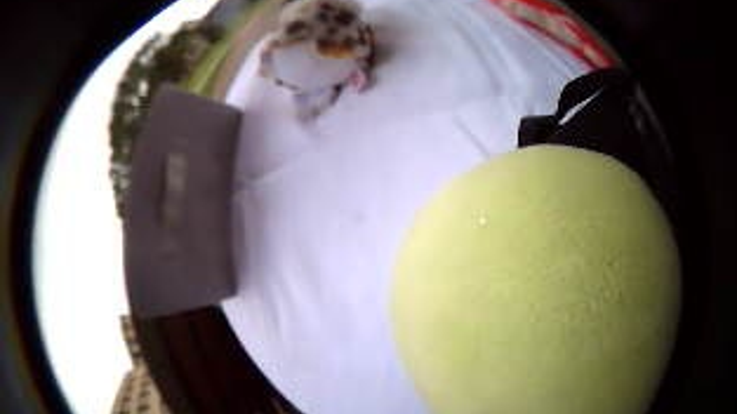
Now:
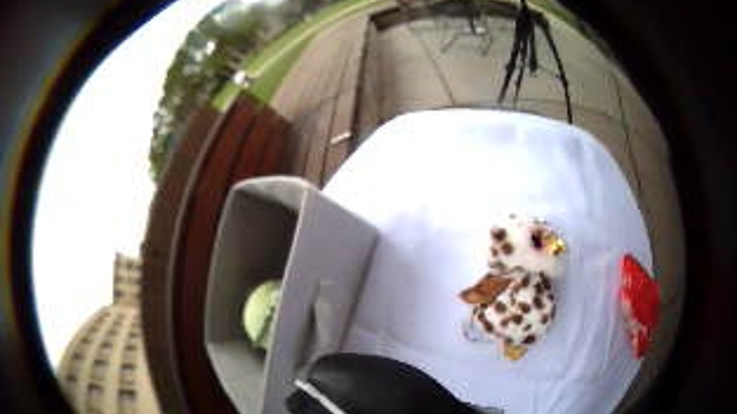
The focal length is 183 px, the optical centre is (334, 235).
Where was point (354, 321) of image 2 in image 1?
[235, 196]
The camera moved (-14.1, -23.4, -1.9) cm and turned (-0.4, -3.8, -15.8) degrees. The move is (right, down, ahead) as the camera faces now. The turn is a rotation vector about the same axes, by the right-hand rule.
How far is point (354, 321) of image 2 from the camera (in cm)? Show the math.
In image 1: (235, 196)
Lens distortion: too large to triangulate
Estimated depth: about 27.4 cm
